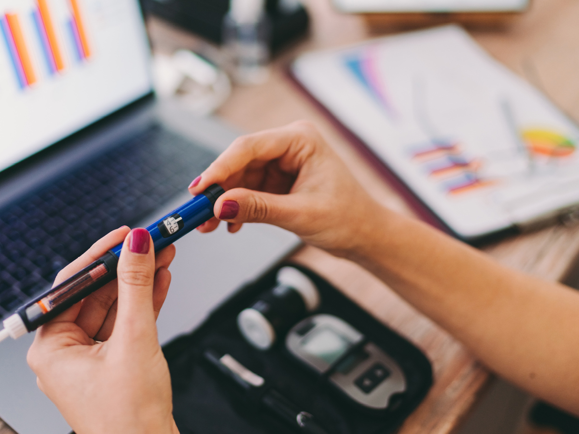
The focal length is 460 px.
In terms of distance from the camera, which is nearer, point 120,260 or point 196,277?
point 120,260

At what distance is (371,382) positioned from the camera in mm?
460

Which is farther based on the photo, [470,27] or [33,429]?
[470,27]

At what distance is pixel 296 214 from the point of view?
0.46 m

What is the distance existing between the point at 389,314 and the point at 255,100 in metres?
0.46

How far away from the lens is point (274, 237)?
0.60 m

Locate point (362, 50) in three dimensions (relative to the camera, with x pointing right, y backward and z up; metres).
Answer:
(0.14, -0.92, 0.32)

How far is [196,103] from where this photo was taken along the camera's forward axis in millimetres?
820

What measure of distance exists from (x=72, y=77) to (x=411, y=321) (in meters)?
0.55

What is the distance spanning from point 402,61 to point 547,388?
24.3 inches

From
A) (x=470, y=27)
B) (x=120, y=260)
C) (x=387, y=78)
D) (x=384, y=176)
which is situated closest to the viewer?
(x=120, y=260)

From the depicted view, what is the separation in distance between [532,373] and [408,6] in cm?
76

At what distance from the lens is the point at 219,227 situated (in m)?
0.60

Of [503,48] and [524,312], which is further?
[503,48]

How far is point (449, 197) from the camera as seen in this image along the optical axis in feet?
2.23

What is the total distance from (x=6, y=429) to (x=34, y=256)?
0.20m

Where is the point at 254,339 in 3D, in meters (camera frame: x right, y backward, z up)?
(-0.04, -0.49, -0.13)

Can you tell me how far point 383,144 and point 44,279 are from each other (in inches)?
20.7

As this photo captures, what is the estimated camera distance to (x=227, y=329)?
0.50m

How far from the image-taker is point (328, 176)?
0.50 metres

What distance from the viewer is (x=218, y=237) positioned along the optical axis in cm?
59

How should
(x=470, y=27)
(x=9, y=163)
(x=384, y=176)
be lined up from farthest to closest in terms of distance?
1. (x=470, y=27)
2. (x=384, y=176)
3. (x=9, y=163)

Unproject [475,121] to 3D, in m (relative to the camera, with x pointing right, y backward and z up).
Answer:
(0.31, -0.80, 0.16)
